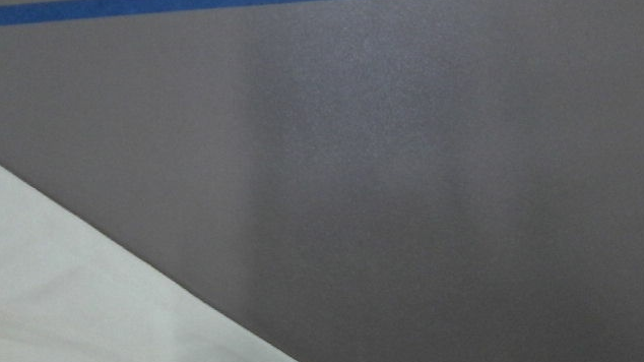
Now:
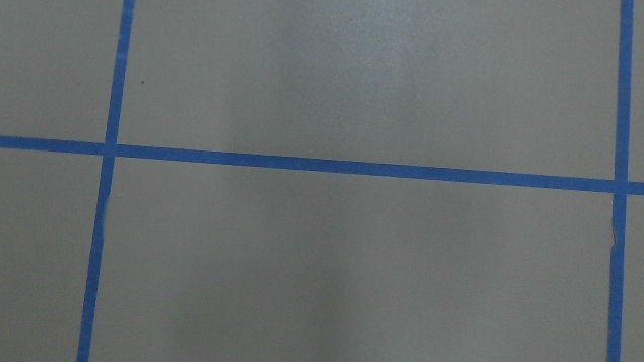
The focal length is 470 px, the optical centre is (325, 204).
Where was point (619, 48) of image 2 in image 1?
out of view
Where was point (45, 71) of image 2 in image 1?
out of view
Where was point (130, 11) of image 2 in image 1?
out of view
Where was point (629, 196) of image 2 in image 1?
out of view
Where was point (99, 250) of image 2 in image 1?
out of view
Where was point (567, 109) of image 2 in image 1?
out of view
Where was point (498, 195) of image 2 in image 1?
[556, 5]
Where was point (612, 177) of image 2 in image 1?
out of view
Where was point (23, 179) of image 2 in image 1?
out of view
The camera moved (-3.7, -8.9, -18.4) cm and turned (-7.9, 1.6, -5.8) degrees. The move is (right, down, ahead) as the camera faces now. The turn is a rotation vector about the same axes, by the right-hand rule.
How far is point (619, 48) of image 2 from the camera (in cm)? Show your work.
In image 1: out of view, so can't triangulate
Estimated depth ≈ 36.6 cm
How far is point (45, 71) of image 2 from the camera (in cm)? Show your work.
In image 1: out of view, so can't triangulate
Estimated depth ≈ 38.9 cm
